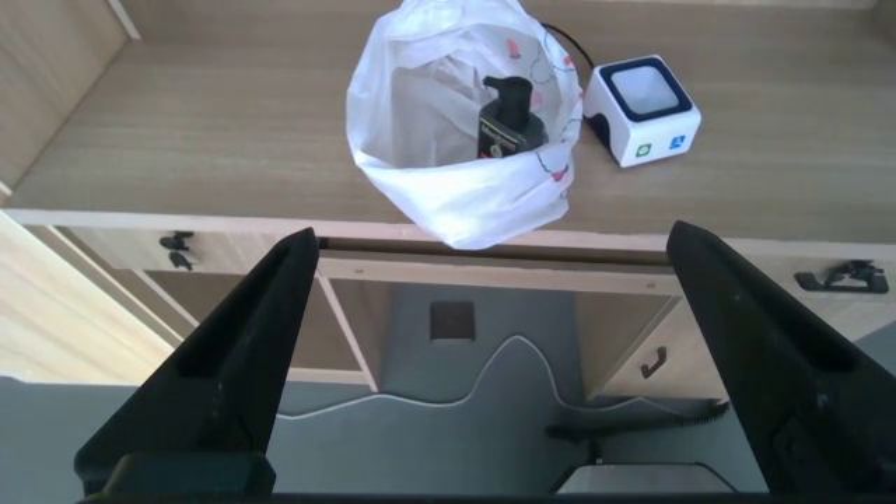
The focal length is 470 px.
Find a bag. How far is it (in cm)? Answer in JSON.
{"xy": [443, 42], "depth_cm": 60.4}
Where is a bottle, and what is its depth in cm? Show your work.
Position in the image: (511, 126)
Edges: (479, 117), (538, 117)
Size in pixels = 538 - 479 = 59 px
Real size ≈ 5.6 cm
Depth = focal length * real size / size in pixels = 470 * 5.6 / 59 = 44.6 cm
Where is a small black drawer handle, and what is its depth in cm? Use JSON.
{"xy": [648, 370], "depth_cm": 84.2}
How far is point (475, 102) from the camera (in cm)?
59.0
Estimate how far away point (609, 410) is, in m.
1.100
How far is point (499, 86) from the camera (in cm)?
42.4
